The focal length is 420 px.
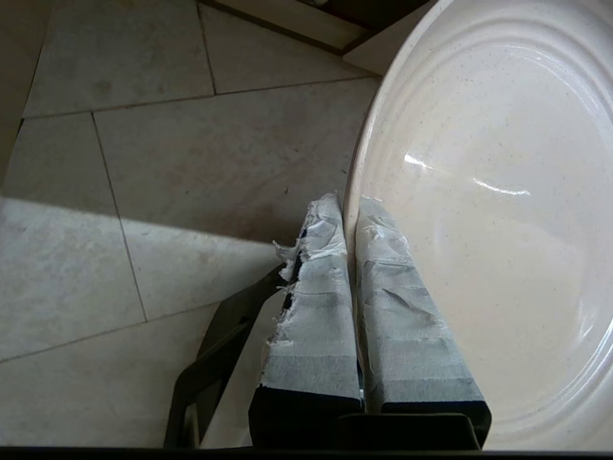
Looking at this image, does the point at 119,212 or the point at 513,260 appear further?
the point at 119,212

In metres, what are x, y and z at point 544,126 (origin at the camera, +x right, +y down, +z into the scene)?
(0.097, -0.042, 0.167)

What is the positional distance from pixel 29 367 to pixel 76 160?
311 millimetres

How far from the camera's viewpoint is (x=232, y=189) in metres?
0.68

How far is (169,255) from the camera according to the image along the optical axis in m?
0.66

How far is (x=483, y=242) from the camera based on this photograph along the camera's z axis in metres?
0.17

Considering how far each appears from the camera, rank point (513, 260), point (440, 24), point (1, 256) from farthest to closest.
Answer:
point (1, 256) → point (513, 260) → point (440, 24)

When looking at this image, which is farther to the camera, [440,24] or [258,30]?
[258,30]

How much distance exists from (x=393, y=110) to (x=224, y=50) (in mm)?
578

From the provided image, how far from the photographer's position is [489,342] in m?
0.17

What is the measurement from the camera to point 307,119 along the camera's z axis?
0.71 metres

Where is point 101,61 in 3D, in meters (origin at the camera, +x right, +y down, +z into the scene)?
(-0.293, -0.242, 0.595)

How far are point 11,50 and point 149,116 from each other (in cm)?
19.9

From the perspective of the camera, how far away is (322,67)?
0.70 meters

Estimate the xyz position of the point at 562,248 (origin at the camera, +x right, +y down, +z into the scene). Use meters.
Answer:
(0.112, 0.008, 0.178)

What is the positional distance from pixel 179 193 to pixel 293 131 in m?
0.21

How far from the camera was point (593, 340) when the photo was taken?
0.589ft

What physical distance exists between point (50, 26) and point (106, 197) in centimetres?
24.2

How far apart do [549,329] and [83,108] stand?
635mm

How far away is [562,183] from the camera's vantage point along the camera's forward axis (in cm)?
17.3

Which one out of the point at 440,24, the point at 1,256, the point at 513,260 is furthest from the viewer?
the point at 1,256

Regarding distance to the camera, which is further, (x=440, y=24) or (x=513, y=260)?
(x=513, y=260)

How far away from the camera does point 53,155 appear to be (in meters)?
0.59
